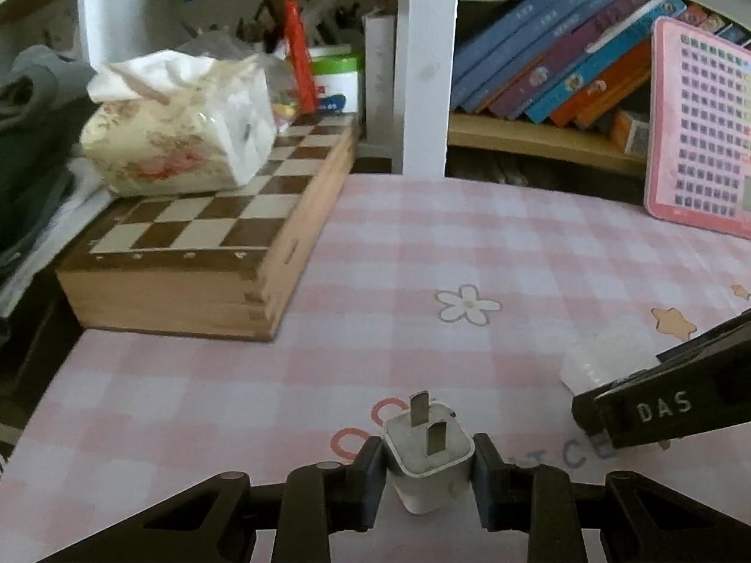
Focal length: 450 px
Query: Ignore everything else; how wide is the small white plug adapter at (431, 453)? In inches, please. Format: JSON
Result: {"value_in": 1.0}
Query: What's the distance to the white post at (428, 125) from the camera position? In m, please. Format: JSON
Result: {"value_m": 0.373}
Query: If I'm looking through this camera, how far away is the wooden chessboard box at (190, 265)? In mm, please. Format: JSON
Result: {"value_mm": 202}
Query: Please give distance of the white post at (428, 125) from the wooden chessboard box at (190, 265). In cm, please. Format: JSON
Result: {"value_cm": 26.2}
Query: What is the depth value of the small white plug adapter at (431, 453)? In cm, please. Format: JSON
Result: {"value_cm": 13.1}
